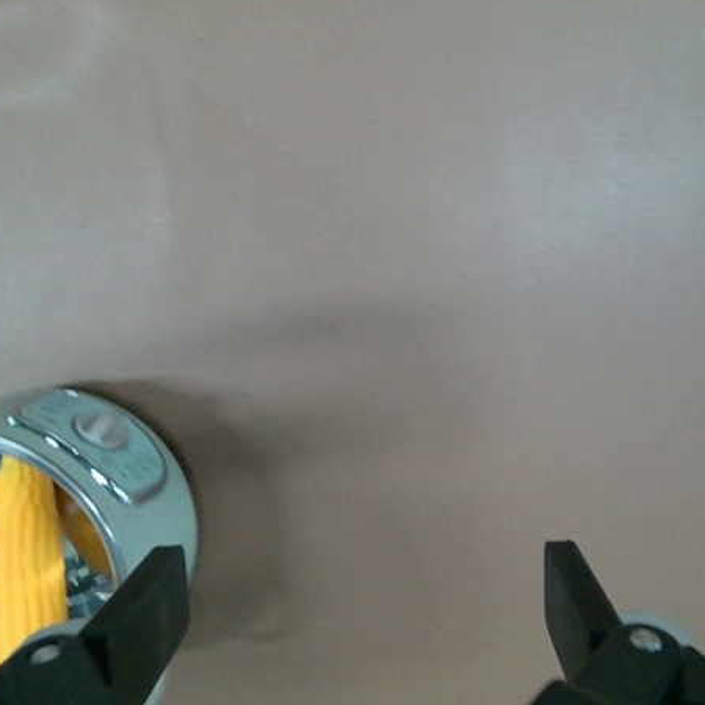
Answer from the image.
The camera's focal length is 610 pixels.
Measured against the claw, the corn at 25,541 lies left.
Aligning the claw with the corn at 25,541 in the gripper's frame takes 11.1 in to the left and 5.4 in down.
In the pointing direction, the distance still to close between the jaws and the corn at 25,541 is 11.3 in.
